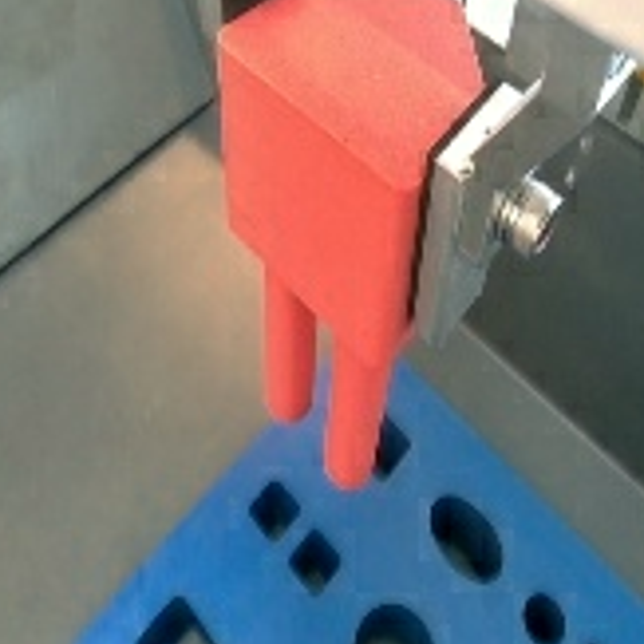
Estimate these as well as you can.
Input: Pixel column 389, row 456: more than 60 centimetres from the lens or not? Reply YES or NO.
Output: NO.
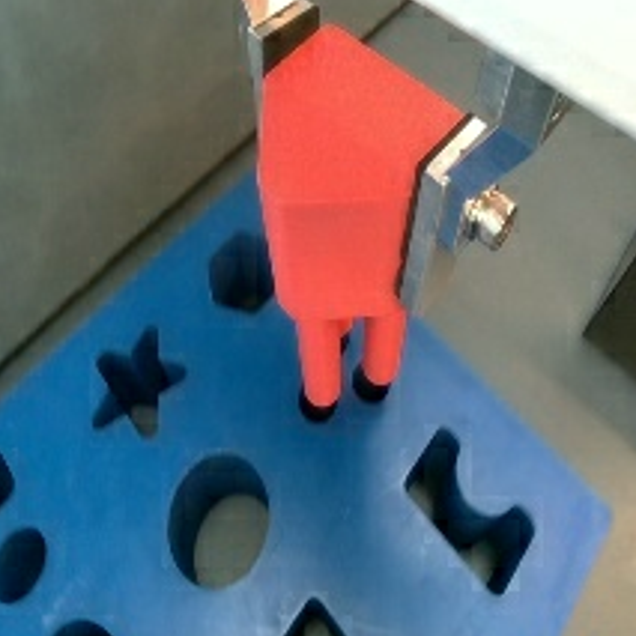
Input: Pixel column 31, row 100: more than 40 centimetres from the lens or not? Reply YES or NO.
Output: NO.
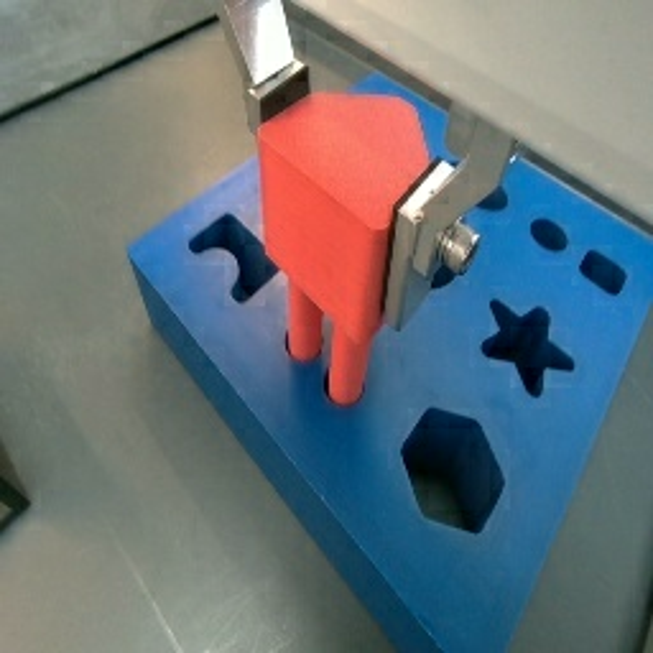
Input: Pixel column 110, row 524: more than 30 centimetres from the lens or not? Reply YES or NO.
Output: NO.
